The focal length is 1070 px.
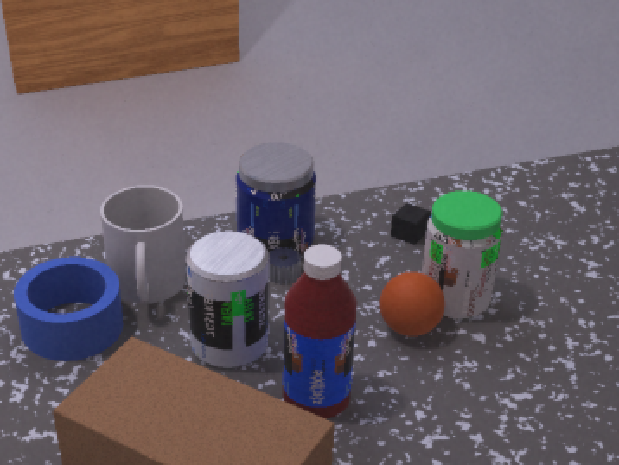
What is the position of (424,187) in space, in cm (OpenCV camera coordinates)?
(13.0, -5.0, 125.1)

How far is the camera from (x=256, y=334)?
979 millimetres

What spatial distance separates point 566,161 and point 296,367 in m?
0.532

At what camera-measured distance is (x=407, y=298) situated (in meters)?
1.001

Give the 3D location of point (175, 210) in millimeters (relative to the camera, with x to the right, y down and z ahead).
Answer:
(-134, -23, 1075)

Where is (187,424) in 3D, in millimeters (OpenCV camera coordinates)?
(-94, 148, 817)

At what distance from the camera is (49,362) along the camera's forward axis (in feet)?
3.254

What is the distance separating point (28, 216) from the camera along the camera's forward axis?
94.09 inches

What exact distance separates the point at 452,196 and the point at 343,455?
278 mm

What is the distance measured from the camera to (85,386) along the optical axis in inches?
33.38

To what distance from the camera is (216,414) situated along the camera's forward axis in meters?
0.828

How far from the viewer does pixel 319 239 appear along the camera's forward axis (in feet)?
3.819

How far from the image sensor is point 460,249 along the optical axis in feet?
3.302

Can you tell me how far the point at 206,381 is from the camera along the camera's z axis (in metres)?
0.858
